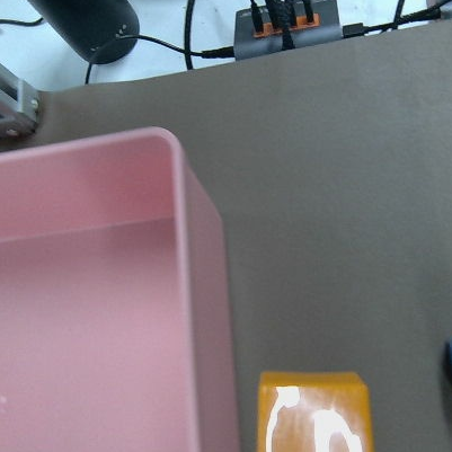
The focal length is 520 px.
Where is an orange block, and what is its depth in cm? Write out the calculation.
Position in the image: (316, 446)
Edges: (258, 440), (372, 440)
Apparent span = 372 - 258 = 114 px
Real span ~ 3.1 cm
Depth = focal length * real span / apparent span = 520 * 3.1 / 114 = 14.1 cm
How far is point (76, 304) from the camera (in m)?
0.343
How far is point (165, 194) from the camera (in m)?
0.312
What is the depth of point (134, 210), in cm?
33.3
